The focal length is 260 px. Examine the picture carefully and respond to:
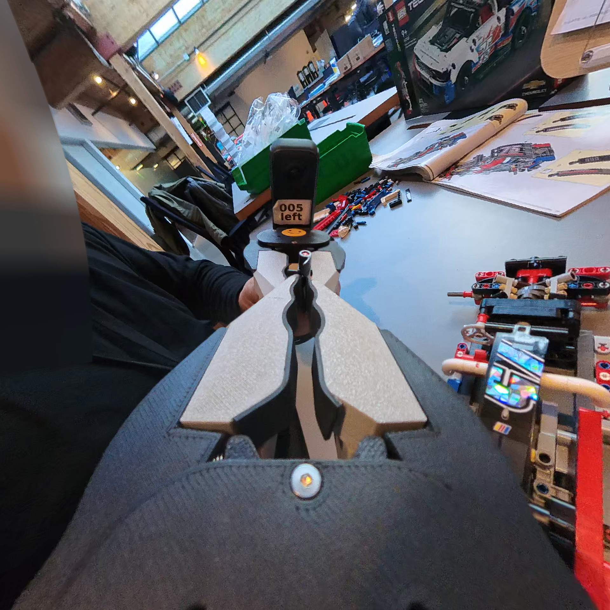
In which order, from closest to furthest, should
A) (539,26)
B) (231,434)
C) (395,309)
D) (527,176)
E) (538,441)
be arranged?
(231,434) < (538,441) < (395,309) < (527,176) < (539,26)

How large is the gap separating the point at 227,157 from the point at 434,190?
5305 mm

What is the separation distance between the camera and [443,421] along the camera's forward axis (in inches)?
2.56

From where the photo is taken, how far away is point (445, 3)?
519 mm

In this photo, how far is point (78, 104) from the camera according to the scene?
4532 mm

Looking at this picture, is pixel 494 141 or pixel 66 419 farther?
pixel 494 141

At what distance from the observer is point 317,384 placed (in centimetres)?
7.9

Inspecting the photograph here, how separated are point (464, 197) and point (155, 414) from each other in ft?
1.571

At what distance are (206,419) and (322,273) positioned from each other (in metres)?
0.149

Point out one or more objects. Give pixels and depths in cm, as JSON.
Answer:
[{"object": "open instruction booklet", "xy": [495, 155], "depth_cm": 41.2}]

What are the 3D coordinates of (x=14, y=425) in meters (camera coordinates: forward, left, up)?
(0.203, 0.230, -0.095)

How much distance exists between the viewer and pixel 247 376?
7.6 cm

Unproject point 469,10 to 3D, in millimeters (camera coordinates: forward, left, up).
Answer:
(492, -316, 565)

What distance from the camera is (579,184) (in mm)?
290

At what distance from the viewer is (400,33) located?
655mm

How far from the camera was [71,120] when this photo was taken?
13.416ft

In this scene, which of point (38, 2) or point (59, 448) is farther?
point (38, 2)

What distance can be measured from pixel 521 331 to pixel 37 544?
0.387 m
